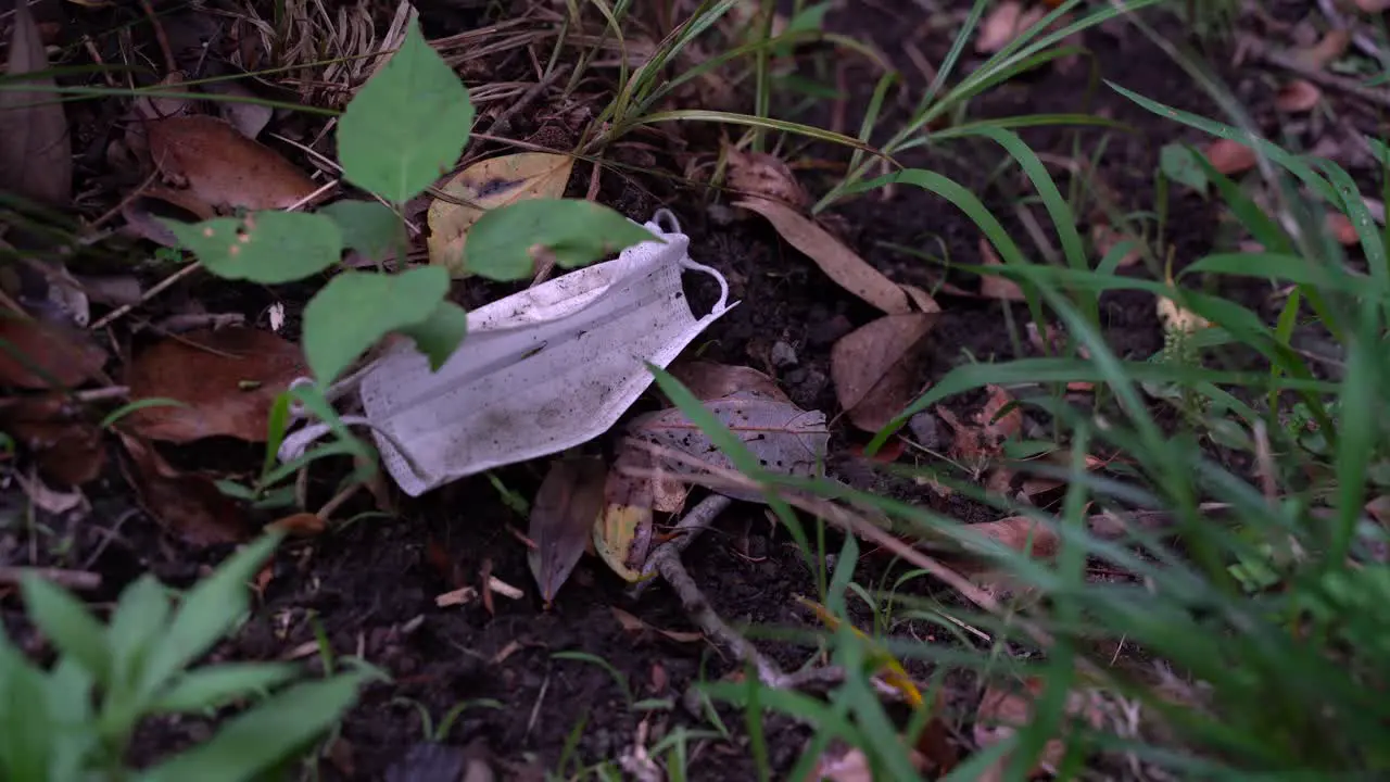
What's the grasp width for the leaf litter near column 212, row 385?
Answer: Close to 4.6cm.
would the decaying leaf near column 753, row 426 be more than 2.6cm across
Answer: Yes.
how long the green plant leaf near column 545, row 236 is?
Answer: 7.6cm.
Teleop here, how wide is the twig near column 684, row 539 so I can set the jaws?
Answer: Around 1.0cm across.
